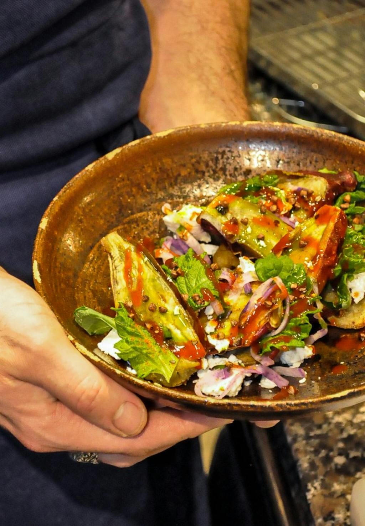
### Depth to the roasted eggplant slice located at (153, 302), please. [centimeters] A rough figure will do.
roughly 45 centimetres

